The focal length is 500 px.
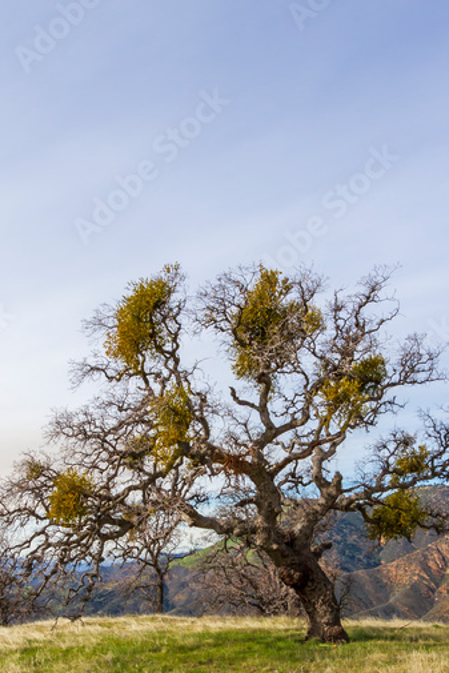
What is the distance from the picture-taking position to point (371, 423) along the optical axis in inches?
556

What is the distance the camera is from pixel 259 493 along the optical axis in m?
13.5

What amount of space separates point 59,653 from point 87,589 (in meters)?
2.01

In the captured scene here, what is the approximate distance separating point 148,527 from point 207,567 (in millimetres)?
5751

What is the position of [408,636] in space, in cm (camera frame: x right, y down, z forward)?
(593, 971, 1439)

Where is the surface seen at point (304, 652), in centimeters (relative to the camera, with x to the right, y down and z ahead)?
(213, 842, 1176)

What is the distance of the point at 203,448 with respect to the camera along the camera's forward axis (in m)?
12.8

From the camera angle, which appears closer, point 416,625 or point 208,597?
point 416,625

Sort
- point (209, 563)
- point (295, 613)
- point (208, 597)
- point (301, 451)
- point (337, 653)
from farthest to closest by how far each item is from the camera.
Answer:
1. point (208, 597)
2. point (295, 613)
3. point (209, 563)
4. point (301, 451)
5. point (337, 653)

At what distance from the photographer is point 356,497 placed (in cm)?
1397

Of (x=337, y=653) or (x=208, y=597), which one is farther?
(x=208, y=597)

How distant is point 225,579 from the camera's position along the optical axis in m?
28.8

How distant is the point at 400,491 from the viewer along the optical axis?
45.6ft

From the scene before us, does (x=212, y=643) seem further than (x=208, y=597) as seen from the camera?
No

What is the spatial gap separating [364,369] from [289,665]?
789cm

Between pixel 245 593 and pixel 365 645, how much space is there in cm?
2229

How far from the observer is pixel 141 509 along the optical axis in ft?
41.6

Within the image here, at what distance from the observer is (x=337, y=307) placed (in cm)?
1502

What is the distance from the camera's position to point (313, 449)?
13.9 meters

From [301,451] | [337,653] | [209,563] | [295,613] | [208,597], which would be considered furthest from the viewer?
[208,597]

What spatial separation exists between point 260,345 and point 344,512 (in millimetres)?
5572

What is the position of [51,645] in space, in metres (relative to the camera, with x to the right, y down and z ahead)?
(-4.98, 8.94, 12.76)

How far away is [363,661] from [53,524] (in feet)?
27.6
